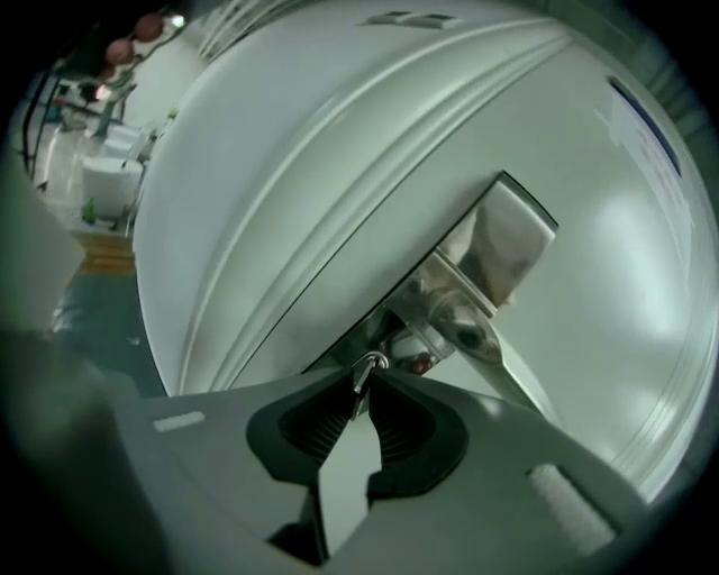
How much distance lies between the surface at (511, 202) and the surface at (352, 307), point to point? Roughly is fine. Use a full sentence.

Measured point to point, the surface at (511, 202) and the surface at (352, 307) are 154 millimeters apart.

The surface at (422, 247) and the surface at (300, 240): which of them is farther from the lens? Use a full sentence.

Of the surface at (422, 247) and the surface at (300, 240), the more remote from the camera is the surface at (300, 240).

Distance of the surface at (226, 195) from the lens? Roughly is fine. Use a full sentence.

The surface at (226, 195) lies at roughly 173 millimeters from the camera.

Say which is more distant from the camera: the surface at (342, 322) or the surface at (458, 234). Use a full sentence.

For the surface at (342, 322) versus the surface at (458, 234), the deeper object is the surface at (342, 322).

Estimate the distance between the camera and the surface at (352, 307). Roughly is fine. Use a full sentence.

In camera coordinates, the surface at (352, 307) has a depth of 141 millimeters.

From where this photo was taken, how far away is the surface at (511, 202)? Roughly is fine. Use a full sentence.

Relative to the camera, the surface at (511, 202) sits at a depth of 97 millimeters.

I'm wondering how far the surface at (226, 195) is from the surface at (300, 240). Roughly is fine. Use a full sentence.

The direct distance between the surface at (300, 240) and the surface at (226, 195) works out to 146 millimeters.

